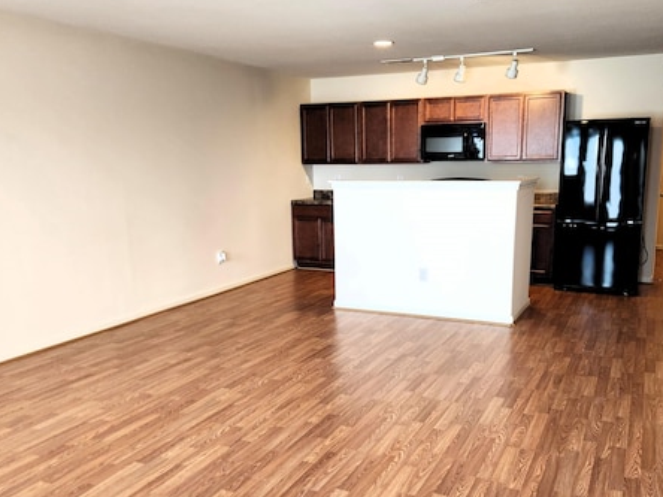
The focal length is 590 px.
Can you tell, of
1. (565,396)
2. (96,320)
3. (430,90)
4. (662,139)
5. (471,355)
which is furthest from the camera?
(430,90)

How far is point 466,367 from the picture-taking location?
12.6 feet

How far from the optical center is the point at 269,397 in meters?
3.43

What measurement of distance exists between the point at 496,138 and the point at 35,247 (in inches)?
183

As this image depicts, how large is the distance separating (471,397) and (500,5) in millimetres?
2562

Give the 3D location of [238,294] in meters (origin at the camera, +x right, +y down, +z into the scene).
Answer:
(-0.97, 0.49, 6.23)

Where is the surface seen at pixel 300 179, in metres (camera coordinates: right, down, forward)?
(-0.39, -0.90, 7.85)

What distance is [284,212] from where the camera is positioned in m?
7.47

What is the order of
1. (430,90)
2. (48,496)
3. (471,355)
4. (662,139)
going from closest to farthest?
(48,496)
(471,355)
(662,139)
(430,90)

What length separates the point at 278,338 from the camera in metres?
4.62

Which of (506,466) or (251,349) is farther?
(251,349)

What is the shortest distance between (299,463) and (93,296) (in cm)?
293

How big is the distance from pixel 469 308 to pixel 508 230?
744 mm

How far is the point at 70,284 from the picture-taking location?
15.5 ft

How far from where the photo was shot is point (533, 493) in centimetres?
234

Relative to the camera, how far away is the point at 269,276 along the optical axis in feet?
23.4

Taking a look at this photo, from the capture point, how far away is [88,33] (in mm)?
4782

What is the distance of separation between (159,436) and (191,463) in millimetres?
371

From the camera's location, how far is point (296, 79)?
7.62 m

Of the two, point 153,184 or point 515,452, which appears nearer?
point 515,452

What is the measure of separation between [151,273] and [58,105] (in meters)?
1.62

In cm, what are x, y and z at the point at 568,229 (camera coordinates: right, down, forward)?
(243, -20, 591)

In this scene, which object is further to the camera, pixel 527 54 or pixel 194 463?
pixel 527 54
